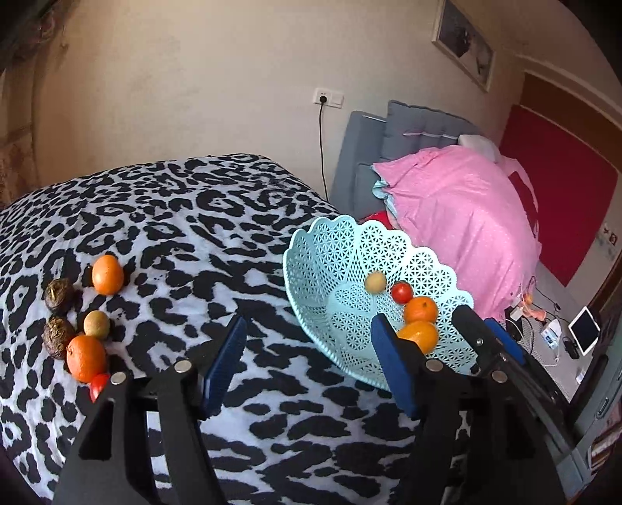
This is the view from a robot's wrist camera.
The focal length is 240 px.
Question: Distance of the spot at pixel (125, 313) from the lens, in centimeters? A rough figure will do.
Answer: Roughly 17cm.

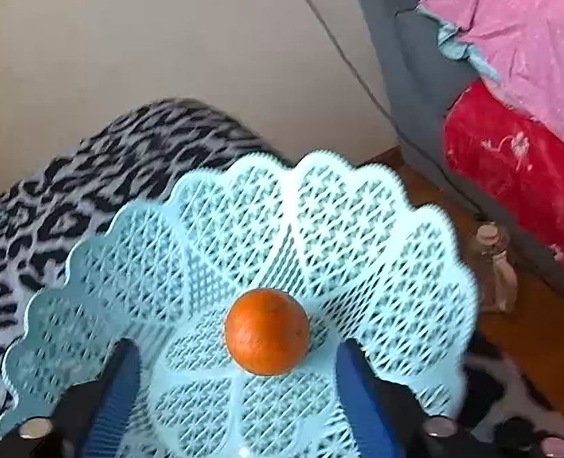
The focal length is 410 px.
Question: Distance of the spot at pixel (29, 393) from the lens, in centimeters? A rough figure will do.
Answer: Roughly 17cm.

